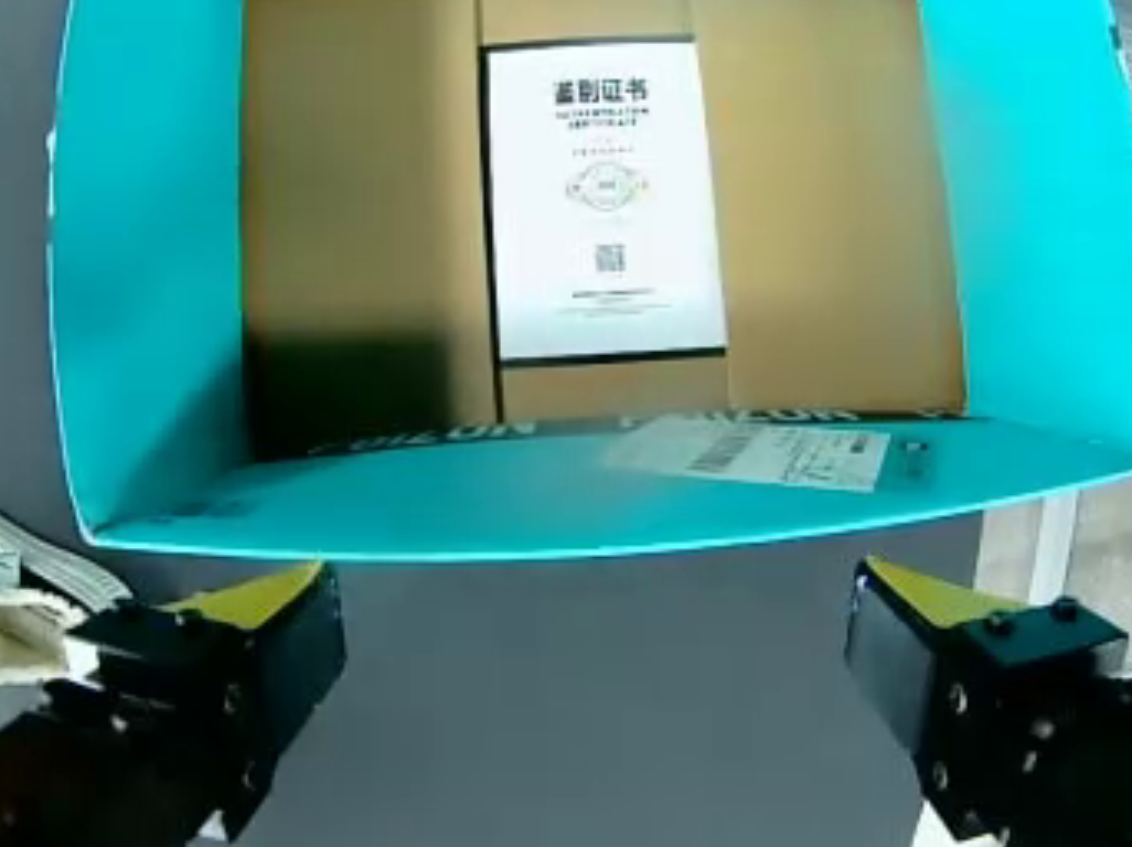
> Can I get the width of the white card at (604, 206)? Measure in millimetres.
111
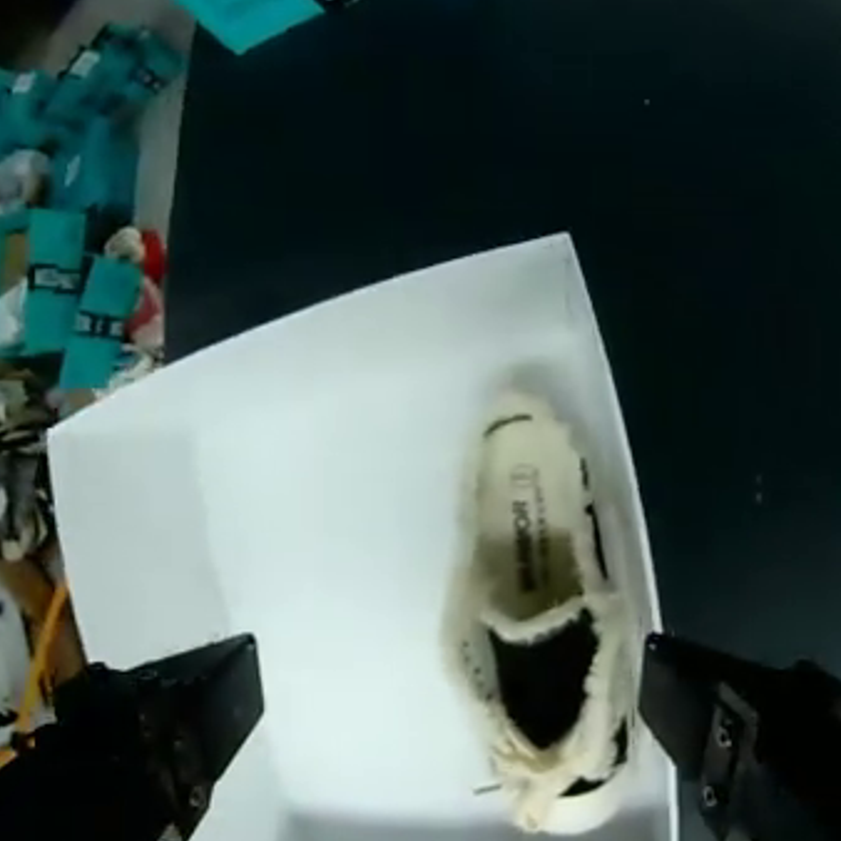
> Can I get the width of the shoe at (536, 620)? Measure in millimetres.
79
